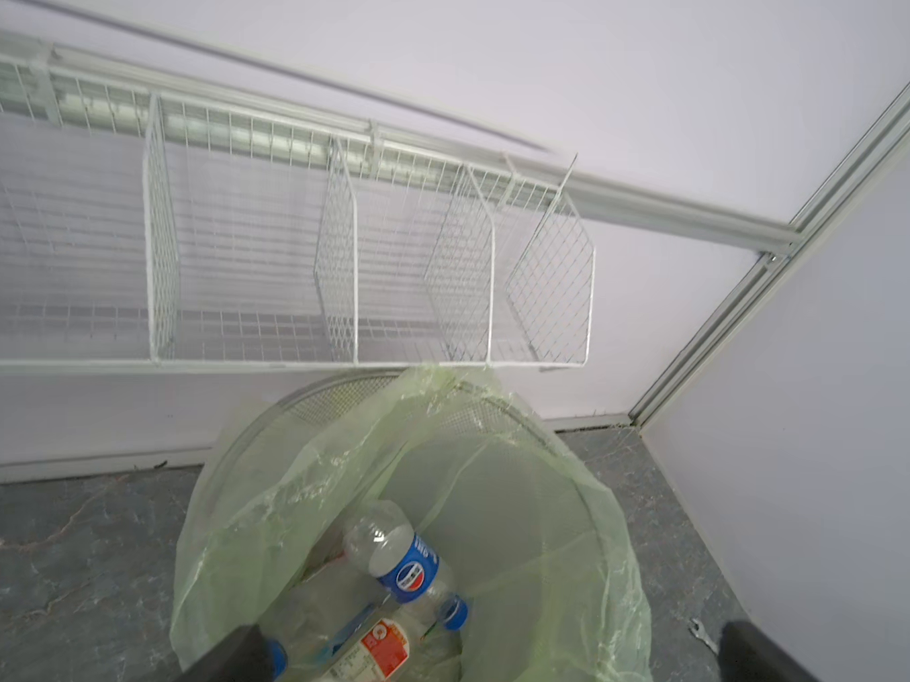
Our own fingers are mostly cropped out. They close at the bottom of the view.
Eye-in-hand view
### Range to the blue-labelled bottle at pixel (408,570) in millimeters? A rough figure will do. Answer in JSON.
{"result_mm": 432}

### is the bin at pixel (620,556) more right than the gripper fingers
Answer in JSON.
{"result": true}

### How much farther forward along the tool axis is the bin at pixel (620,556) than the fingertips in millimeters? A rough figure will do. Answer in JSON.
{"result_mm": 165}

### The blue-labelled bottle at pixel (408,570): left or right of the hand? Answer in JSON.
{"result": "left"}

